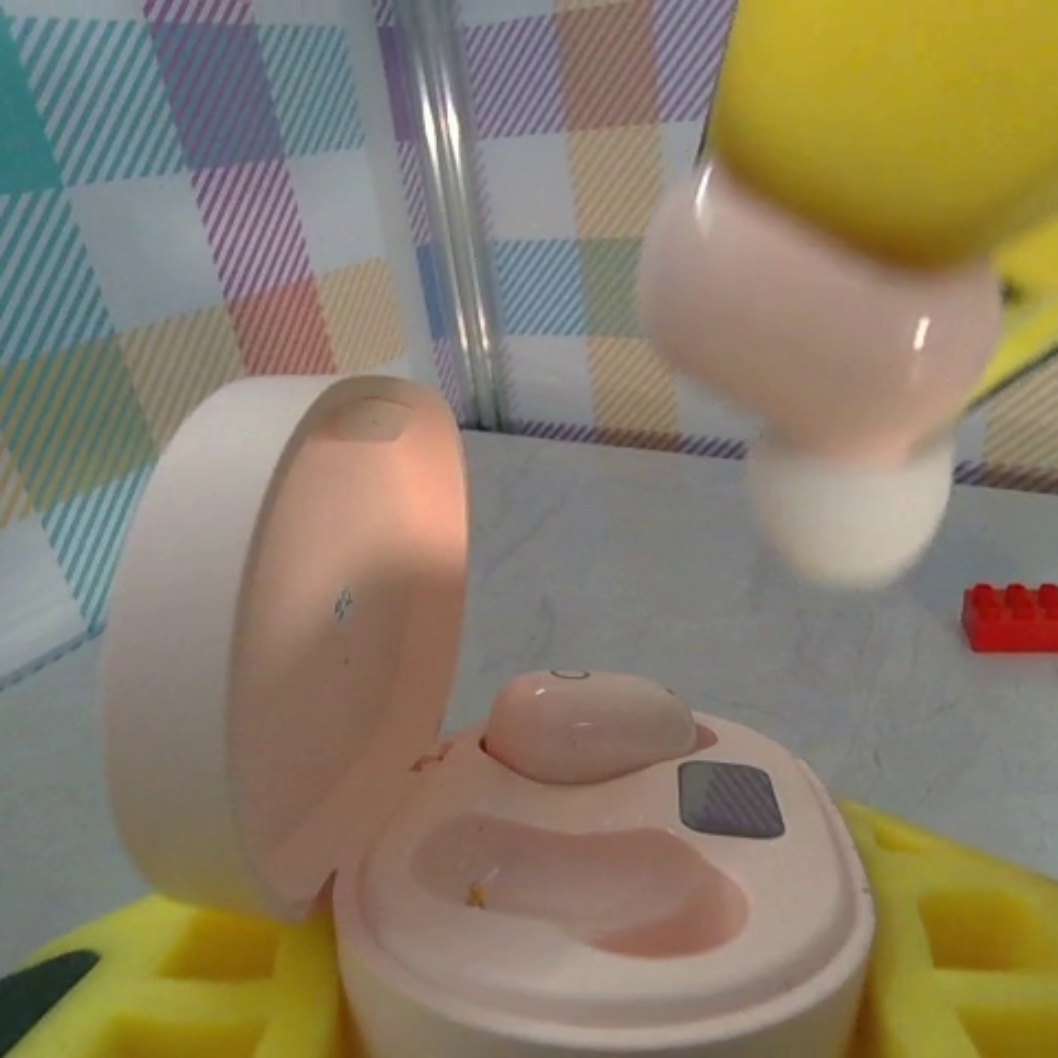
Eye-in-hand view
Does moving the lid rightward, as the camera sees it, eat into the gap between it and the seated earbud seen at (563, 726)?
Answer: yes
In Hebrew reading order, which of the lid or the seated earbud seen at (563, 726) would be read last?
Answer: the lid
